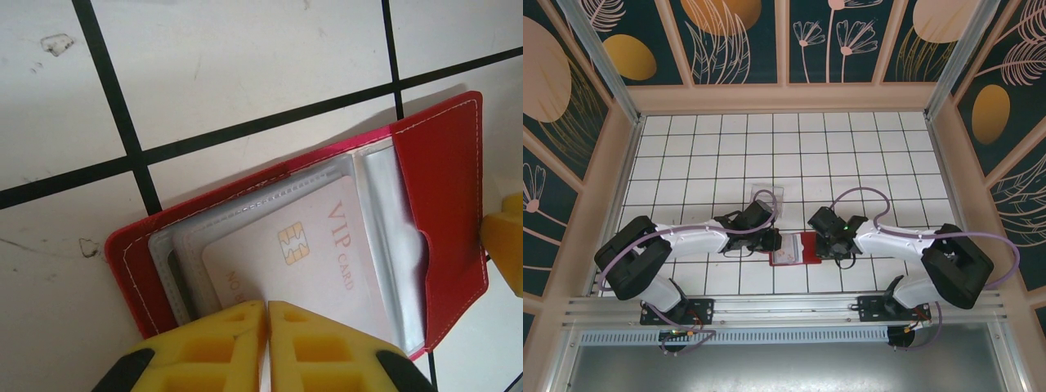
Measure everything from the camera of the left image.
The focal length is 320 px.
- depth of the point at (x=370, y=73)
[a] 52.1 centimeters [b] 24.7 centimeters [c] 109.8 centimeters [d] 11.7 centimeters
- d
- How far back from the lens is the pale card @ (x=302, y=254)?
[a] 2.2 centimeters [b] 20.4 centimeters [c] 9.7 centimeters [d] 4.6 centimeters
- c
- Estimate the depth separation of the open red wallet @ (x=442, y=196) relative to the point at (x=316, y=162).
[a] 1.3 centimeters [b] 6.5 centimeters [c] 2.9 centimeters [d] 14.2 centimeters
- c
- The point at (x=36, y=362) is how far from the camera?
[a] 3.9 centimeters [b] 1.9 centimeters [c] 7.9 centimeters [d] 16.2 centimeters
- c
- Any idea how far the point at (x=304, y=239) is from the pale card @ (x=302, y=254), in cm?
- 0.4 centimeters.
- How far is it from the open red wallet @ (x=442, y=196) over to the point at (x=36, y=362)?
[a] 10.2 centimeters [b] 32.3 centimeters [c] 15.0 centimeters [d] 22.0 centimeters
- c
- Looking at this photo, is the point at (x=483, y=338) farther from the camera than the point at (x=261, y=62)?
[a] Yes [b] No
- a
- How long would a straight line from the point at (x=261, y=62) to the point at (x=483, y=338) be?
[a] 5.1 centimeters [b] 19.5 centimeters [c] 2.6 centimeters [d] 10.0 centimeters
- b
